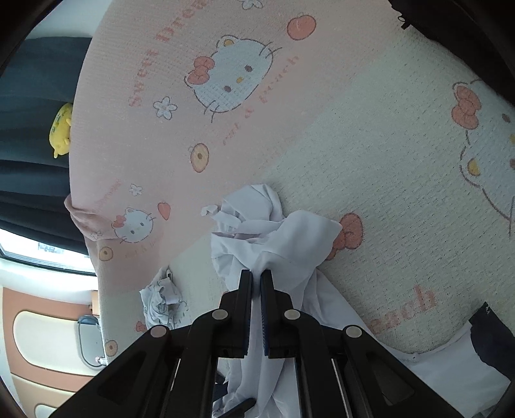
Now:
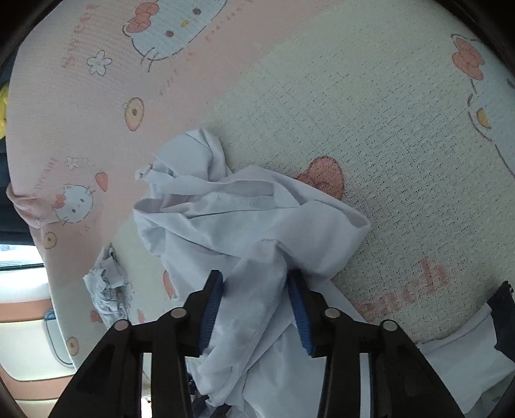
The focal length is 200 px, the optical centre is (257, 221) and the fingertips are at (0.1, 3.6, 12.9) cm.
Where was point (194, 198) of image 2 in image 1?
[260, 235]
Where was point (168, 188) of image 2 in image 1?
[240, 229]
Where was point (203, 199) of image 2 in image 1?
[267, 236]
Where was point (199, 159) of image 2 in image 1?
[263, 208]
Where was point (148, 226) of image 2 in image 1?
[220, 251]
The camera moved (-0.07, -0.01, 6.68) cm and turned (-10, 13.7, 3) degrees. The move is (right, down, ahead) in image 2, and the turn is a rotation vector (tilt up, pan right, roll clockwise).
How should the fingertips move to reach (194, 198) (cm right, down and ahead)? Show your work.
Same point in image 1: (260, 235)
Lens distortion: too large to triangulate
Depth by eye ≈ 16.0 cm
Right of the camera ≈ -5.2 cm
Down from the camera ≈ -1.9 cm
From the fingertips = (right, down, depth) - fingertips = (-5.2, -1.9, 16.0) - (0.1, 3.6, 12.9) = (-5.3, -5.5, 3.1) cm
Between the fingers? no
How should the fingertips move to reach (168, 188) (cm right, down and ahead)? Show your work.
Same point in image 1: (240, 229)
Lens distortion: too large to triangulate
Depth by eye ≈ 17.0 cm
Right of the camera ≈ -8.2 cm
Down from the camera ≈ -3.0 cm
From the fingertips = (right, down, depth) - fingertips = (-8.2, -3.0, 17.0) - (0.1, 3.6, 12.9) = (-8.3, -6.6, 4.1) cm
Between the fingers? no
